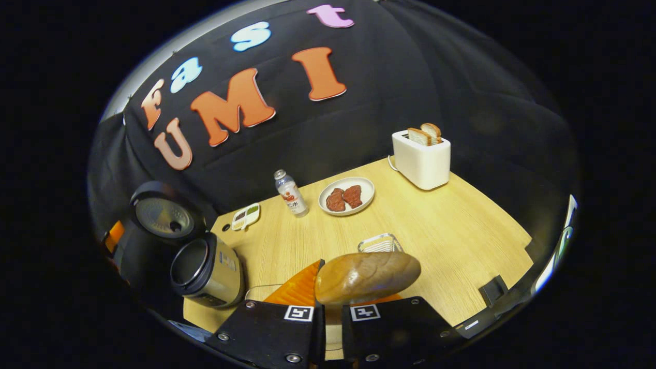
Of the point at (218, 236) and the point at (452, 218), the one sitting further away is the point at (218, 236).
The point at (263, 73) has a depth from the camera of 51cm.
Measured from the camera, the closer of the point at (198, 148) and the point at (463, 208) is the point at (463, 208).
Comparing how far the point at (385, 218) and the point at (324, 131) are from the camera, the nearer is the point at (385, 218).
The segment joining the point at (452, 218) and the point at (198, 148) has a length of 106cm.
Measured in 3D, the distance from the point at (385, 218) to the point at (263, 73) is 78cm.
